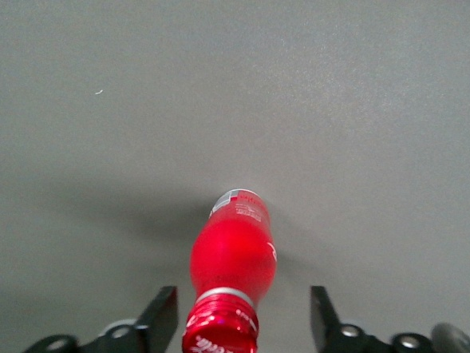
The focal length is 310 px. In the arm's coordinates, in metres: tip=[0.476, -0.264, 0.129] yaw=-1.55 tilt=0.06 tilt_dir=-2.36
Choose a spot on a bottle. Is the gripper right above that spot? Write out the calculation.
Bottle: at (233, 261)
Spot straight below the gripper: (239, 297)
Error right in the image ~ -0.001 m
Error up in the image ~ 0.027 m
Image right, in the arm's axes = (cos(yaw), sin(yaw)) = (cos(-1.55), sin(-1.55)) = (0.021, -1.000)
Image up, in the arm's axes = (-sin(yaw), cos(yaw)) = (1.000, 0.021)
Move = error right * image right + error up * image up = -0.001 * (0.021, -1.000) + 0.027 * (1.000, 0.021) = (0.027, 0.002) m
New position = tip + move = (0.476, -0.264) + (0.027, 0.002) = (0.503, -0.262) m
Distance to move = sqrt(0.027**2 + 0.002**2) = 0.027 m
Lined up (within 0.02 m)? 0.027 >= 0.02, so no
